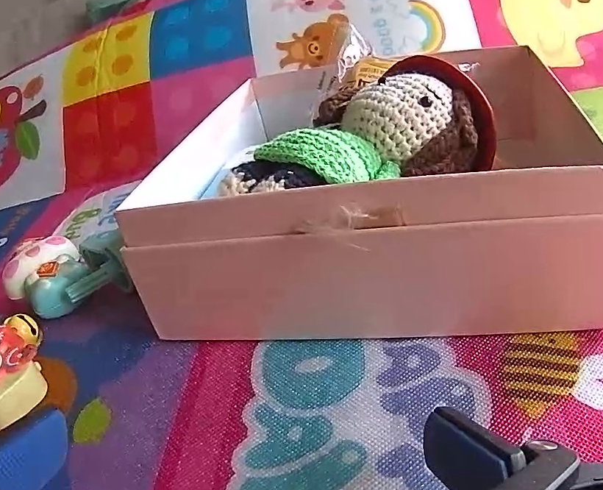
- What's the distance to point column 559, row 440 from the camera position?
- ~15.8 cm
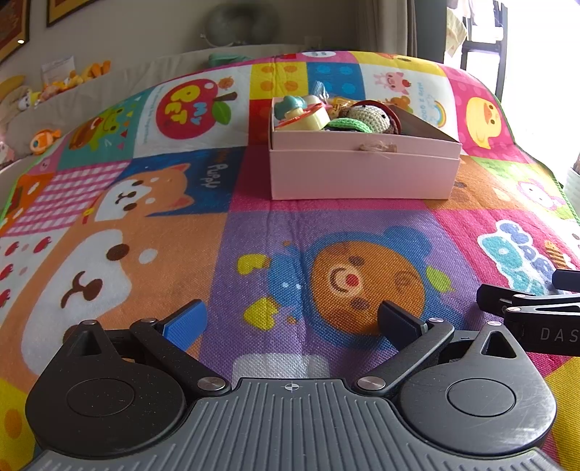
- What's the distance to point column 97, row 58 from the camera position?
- ~91.5 cm
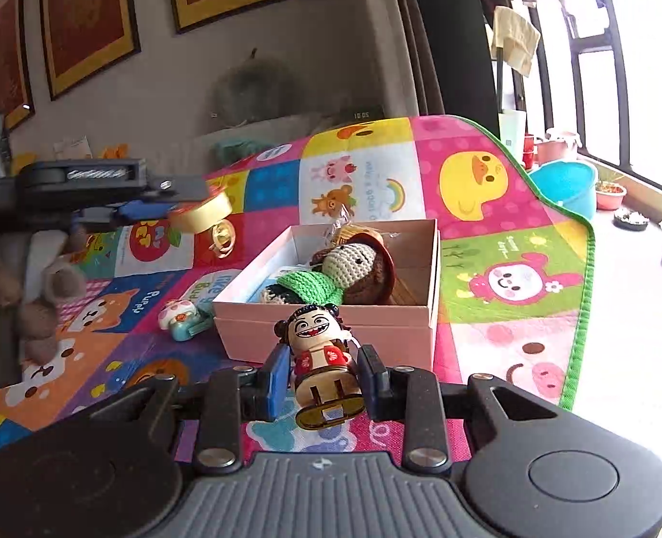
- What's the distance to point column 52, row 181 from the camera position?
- ~16.0 cm
